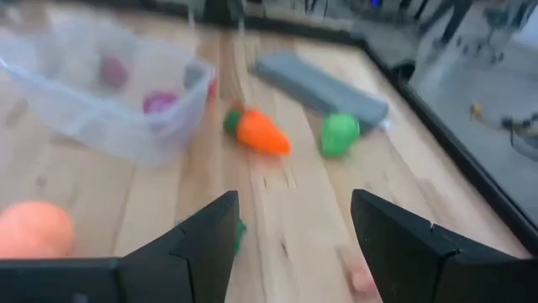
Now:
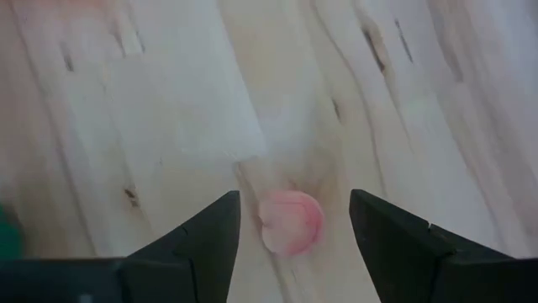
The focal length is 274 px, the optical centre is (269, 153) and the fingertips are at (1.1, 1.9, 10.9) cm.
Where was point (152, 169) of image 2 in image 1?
[296, 243]
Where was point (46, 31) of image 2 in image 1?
[259, 172]
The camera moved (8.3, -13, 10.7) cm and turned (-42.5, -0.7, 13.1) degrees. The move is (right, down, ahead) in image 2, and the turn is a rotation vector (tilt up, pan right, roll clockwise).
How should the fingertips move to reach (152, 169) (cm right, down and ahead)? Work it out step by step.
Same point in image 1: (296, 243)
Lens distortion: small
Without the rotation = (296, 243) rotated by (42.5, 0.7, -13.1) degrees = (297, 21)
Parallax in y = 21 - 169 = -148 px
Pixels from centre = 21 - 153 = -132 px
Depth = (focal length * move down - pixels from centre * move ahead) / parallax = (274 * (-13) - (-132) * 10.7) / (-148) = (-3562 - (-1412.4)) / (-148) = -2149.6 / (-148) = 14.5 cm
Right of the camera = (x - centre x) * depth / focal length = (152 - 269) * 14.5 / 274 = -6.2 cm
Down from the camera = (y - centre y) * depth / focal length = (169 - 153) * 14.5 / 274 = 0.8 cm
From the fingertips = (right, down, depth) - fingertips = (-6.2, 0.8, 14.5) - (1.1, 1.9, 10.9) = (-7.3, -1.1, 3.6) cm
Would closing now pinch that exact spot? no
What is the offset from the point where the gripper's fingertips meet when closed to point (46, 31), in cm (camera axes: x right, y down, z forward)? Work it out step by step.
Same point in image 1: (259, 172)
Lens distortion: small
Without the rotation = (259, 172) rotated by (42.5, 0.7, -13.1) degrees = (238, -60)
Parallax in x = 238 - 46 = 192 px
Pixels from centre = 238 - 269 = -31 px
Depth = (focal length * move right - pixels from centre * move ahead) / parallax = (274 * 8.3 - (-31) * 10.7) / 192 = (2274.2 - (-331.7)) / 192 = 2605.9 / 192 = 13.6 cm
Right of the camera: about -11.3 cm
Down from the camera: about -6.1 cm
From the fingertips = (right, down, depth) - fingertips = (-11.3, -6.1, 13.6) - (1.1, 1.9, 10.9) = (-12.4, -8.0, 2.7) cm
Would closing now pinch that exact spot? no
